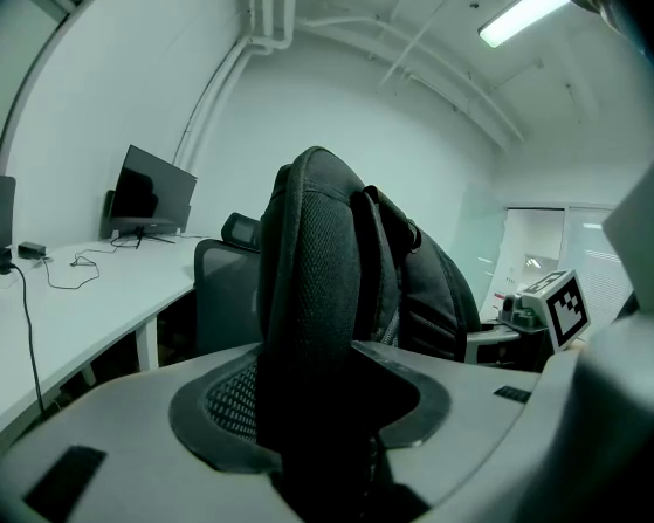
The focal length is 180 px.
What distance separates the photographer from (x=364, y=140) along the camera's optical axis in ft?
5.866

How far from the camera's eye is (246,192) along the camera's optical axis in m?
1.525

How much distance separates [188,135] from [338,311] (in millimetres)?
1817

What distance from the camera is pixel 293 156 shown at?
5.288 ft

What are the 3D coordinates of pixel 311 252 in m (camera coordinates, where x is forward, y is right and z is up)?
(0.096, -0.008, 0.005)

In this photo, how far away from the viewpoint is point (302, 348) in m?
0.087

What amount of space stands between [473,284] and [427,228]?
150.8 cm

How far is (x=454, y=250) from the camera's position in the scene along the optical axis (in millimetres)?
2388

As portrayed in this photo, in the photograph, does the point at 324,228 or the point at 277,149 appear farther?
the point at 277,149

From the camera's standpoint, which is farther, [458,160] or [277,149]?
[458,160]

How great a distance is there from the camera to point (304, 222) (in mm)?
97

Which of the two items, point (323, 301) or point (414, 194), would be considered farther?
point (414, 194)

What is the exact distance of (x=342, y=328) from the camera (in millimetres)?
97

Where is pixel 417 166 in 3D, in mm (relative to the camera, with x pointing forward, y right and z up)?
(2026, 1188, 1220)

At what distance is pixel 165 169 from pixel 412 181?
8.083 feet

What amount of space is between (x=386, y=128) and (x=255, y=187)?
1.738m

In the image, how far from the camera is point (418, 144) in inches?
78.05
